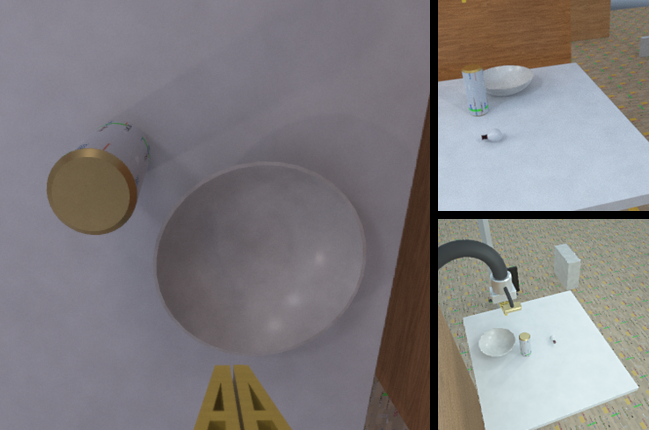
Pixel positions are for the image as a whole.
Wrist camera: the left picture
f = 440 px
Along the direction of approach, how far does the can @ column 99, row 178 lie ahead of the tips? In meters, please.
0.150

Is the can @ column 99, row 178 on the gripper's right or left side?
left

